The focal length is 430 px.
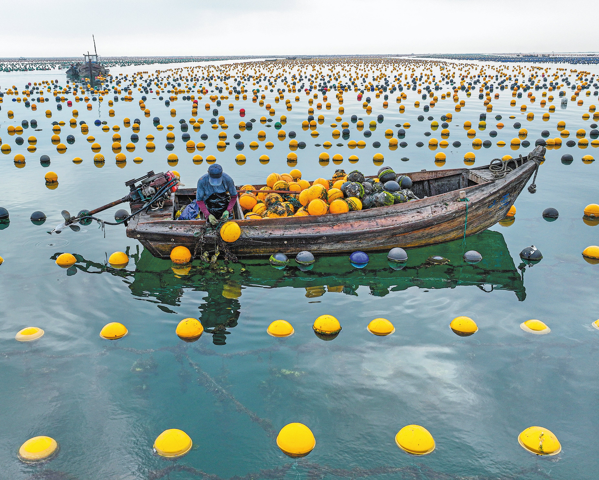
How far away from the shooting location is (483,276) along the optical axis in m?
9.90

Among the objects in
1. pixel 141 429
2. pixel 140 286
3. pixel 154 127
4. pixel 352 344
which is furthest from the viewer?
pixel 154 127

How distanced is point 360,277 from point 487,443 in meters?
4.81

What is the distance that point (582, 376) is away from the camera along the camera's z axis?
650 cm

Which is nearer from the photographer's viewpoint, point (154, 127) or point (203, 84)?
point (154, 127)

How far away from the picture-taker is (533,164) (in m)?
10.9

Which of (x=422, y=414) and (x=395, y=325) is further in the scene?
(x=395, y=325)

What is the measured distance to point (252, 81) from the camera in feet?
212

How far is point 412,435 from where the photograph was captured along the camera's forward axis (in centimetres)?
539

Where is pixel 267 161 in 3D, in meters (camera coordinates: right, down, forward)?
(-1.56, -3.90, 21.12)

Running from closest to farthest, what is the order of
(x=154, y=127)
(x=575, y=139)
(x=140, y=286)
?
1. (x=140, y=286)
2. (x=575, y=139)
3. (x=154, y=127)

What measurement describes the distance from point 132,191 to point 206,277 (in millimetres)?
3130

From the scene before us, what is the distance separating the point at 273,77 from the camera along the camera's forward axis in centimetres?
6806

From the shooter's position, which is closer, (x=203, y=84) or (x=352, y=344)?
(x=352, y=344)

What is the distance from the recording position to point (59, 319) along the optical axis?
821 cm

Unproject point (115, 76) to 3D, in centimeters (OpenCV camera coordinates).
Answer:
(-3086, -2739, 7162)

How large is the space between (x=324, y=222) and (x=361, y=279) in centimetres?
157

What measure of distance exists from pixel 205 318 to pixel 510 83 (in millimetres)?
61268

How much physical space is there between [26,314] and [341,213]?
6871 mm

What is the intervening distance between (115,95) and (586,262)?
49342 millimetres

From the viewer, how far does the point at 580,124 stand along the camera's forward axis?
28.6 meters

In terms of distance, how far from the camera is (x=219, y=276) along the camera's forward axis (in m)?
9.81

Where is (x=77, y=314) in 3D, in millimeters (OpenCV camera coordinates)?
(-4386, 1468, 8406)
